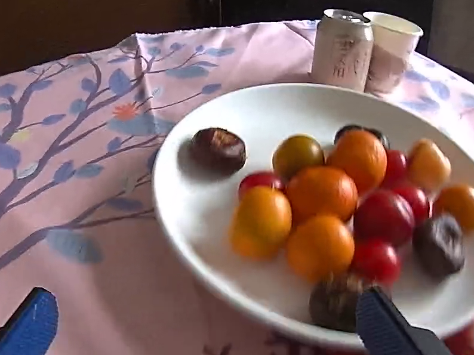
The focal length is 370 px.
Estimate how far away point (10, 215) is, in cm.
24.7
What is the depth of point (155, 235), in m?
0.240
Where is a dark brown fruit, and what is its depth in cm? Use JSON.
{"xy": [438, 237], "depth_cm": 18.6}
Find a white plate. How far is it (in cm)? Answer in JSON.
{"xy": [193, 204], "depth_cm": 23.6}
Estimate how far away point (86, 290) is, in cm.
20.3
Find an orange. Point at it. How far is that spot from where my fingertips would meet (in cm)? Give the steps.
Where the fingertips would meet: pixel (205, 285), depth ≈ 13.1 cm
Orange: pixel (319, 250), depth ≈ 18.3 cm
Forward = object depth - fingertip depth = 18.3 - 13.1 = 5.2 cm
Right of the fingertips ≈ 5.9 cm
Down from the fingertips ≈ -0.3 cm
Distance = √(forward² + right² + down²) = √(5.2² + 5.9² + (-0.3)²) = 7.9 cm
